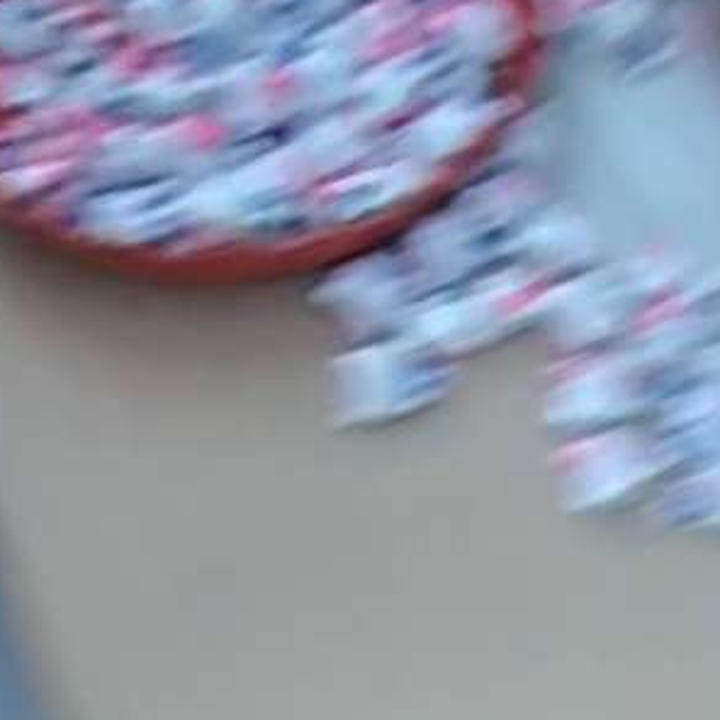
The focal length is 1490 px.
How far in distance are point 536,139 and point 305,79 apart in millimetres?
89

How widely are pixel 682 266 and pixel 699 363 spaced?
0.134 ft

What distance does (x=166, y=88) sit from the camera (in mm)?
549

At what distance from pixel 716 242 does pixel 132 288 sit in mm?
209

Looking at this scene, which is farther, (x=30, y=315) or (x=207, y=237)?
(x=30, y=315)

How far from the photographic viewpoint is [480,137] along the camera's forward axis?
1.822 feet

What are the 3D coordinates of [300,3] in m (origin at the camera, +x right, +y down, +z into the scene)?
(-0.021, -0.130, 0.567)

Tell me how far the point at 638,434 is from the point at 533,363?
0.05 metres

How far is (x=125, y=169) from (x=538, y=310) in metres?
0.16

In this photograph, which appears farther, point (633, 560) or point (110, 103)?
point (110, 103)

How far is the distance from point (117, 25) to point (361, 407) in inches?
7.07

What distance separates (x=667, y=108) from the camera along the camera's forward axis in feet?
1.87

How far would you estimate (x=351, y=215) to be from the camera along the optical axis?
535 millimetres

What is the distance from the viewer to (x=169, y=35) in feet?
1.81

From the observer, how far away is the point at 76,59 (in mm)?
604

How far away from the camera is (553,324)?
0.53 m

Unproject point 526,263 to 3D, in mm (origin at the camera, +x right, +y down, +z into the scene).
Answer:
(60, -35, 541)

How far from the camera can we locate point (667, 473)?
1.605 feet

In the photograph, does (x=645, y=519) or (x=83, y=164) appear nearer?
(x=645, y=519)

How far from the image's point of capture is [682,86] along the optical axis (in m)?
0.58

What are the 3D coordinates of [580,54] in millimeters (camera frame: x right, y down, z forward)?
(85, -117, 581)
